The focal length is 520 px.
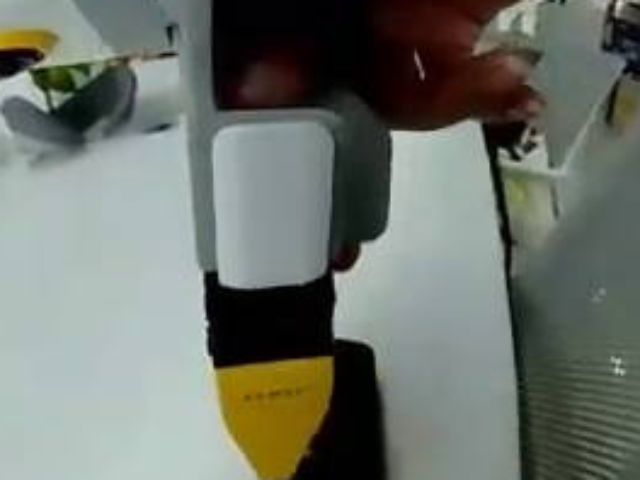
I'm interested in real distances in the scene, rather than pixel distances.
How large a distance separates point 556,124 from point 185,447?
1.296 m

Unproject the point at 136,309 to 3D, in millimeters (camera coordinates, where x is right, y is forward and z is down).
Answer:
(-93, 249, 32)

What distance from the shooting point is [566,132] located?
1156 mm

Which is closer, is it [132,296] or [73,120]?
[132,296]

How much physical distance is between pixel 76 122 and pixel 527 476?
2.060 feet

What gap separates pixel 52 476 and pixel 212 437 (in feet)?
0.206

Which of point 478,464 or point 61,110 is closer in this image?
point 478,464

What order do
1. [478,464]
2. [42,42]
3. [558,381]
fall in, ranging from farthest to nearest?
[558,381], [478,464], [42,42]

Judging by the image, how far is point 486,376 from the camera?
0.200 metres

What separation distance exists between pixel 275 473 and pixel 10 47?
12.4 cm

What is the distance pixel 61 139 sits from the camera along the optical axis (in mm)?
517

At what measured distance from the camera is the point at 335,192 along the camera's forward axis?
85 millimetres

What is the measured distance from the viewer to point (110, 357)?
0.213 m

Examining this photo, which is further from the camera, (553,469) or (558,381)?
(558,381)

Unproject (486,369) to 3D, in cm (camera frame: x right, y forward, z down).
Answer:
(7.1, 20.4, 5.2)

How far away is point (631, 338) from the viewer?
16.9cm

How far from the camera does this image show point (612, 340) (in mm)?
179

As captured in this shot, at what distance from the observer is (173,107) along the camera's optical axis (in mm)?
712

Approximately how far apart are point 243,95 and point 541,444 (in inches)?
6.94

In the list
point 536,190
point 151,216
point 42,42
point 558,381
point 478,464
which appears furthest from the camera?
point 536,190

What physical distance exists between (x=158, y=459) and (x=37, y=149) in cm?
49.7

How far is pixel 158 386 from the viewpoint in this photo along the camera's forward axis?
0.196 m

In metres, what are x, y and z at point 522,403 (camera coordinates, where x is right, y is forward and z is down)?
(0.091, 0.207, 0.069)
